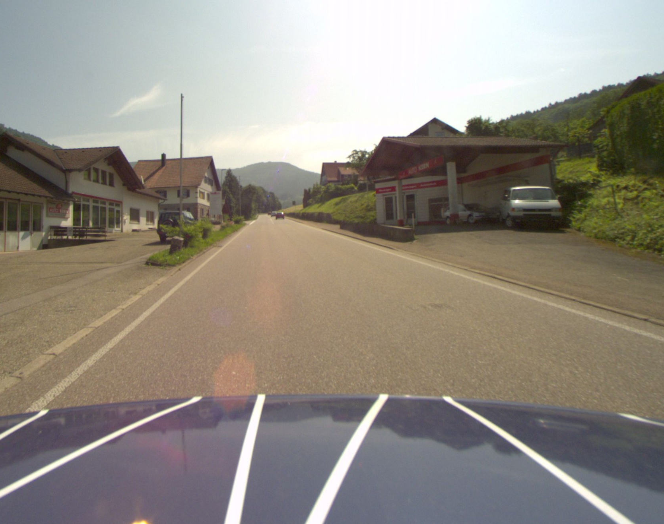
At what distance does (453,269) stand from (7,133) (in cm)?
2964

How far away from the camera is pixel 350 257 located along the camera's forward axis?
12.8 meters

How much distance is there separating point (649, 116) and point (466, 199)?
1392cm

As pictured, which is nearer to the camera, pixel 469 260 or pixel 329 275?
pixel 329 275

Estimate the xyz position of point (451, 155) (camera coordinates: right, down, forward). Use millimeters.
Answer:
(6421, -6010, 21170)

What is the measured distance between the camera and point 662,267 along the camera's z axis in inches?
410

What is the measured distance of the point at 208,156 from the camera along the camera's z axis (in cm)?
5808

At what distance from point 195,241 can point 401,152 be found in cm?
1677

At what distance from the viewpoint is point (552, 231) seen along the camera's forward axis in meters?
18.0

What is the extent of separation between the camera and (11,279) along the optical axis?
8811 millimetres

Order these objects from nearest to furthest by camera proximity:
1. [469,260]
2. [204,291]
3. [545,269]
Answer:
1. [204,291]
2. [545,269]
3. [469,260]

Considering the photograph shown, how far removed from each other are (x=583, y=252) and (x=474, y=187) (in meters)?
15.9

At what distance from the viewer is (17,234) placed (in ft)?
59.2

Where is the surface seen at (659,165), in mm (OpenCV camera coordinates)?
(11755, -3719, 15628)

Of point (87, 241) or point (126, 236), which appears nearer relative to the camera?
point (87, 241)

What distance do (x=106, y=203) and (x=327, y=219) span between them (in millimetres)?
22979

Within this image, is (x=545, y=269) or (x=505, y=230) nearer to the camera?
(x=545, y=269)

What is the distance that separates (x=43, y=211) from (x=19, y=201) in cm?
203

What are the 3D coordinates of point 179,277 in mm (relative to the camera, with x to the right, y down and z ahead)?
(-4115, 441, 9212)

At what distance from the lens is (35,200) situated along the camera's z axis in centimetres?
1935

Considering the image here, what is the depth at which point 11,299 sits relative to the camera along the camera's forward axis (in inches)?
265

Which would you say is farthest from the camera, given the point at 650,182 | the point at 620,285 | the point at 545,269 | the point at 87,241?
the point at 87,241

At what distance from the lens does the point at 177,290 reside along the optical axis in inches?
306
